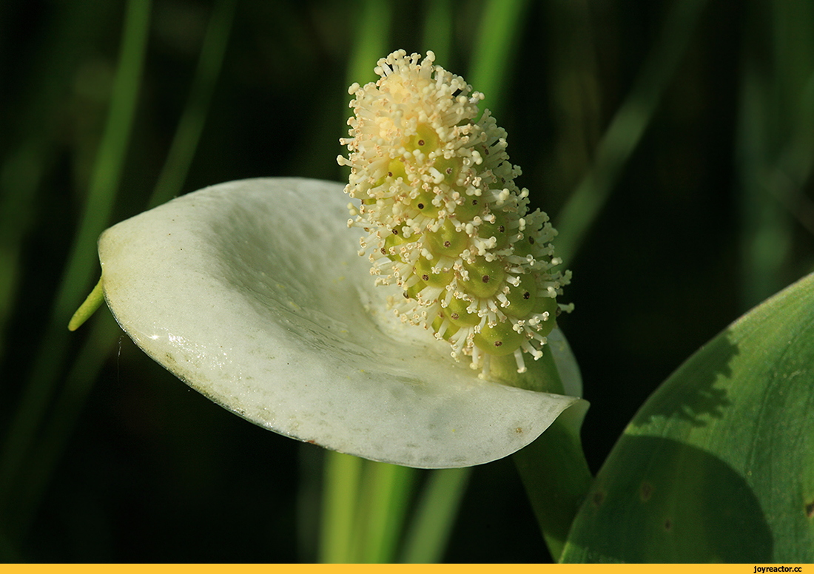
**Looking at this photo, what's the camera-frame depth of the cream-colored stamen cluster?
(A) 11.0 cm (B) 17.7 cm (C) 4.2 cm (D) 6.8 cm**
D

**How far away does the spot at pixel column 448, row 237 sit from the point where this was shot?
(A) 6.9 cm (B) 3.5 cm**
A

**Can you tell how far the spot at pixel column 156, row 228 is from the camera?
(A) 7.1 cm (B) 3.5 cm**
A

